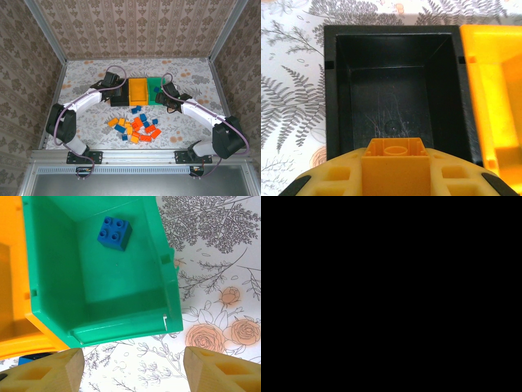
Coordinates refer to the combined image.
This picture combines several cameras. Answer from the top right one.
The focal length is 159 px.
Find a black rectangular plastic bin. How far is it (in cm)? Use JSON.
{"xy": [332, 102], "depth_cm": 11.8}
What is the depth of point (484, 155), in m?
0.13
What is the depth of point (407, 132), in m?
0.20
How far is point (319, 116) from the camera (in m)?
0.19
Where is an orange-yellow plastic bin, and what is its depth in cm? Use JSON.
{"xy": [477, 81], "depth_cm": 13.7}
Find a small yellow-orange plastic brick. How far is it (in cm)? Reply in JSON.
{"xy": [395, 165], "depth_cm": 6.3}
